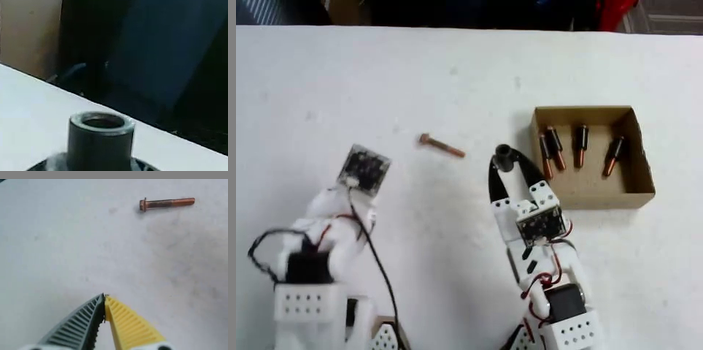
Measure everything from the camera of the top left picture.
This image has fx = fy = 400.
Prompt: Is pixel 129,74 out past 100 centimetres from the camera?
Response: No.

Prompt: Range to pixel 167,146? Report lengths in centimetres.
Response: The camera is 47.3 centimetres from pixel 167,146.

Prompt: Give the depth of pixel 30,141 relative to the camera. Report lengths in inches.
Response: It's about 15.2 inches away.

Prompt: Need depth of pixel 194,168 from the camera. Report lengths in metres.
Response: Its depth is about 0.446 metres.

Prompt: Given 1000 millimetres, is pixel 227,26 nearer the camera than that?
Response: Yes.

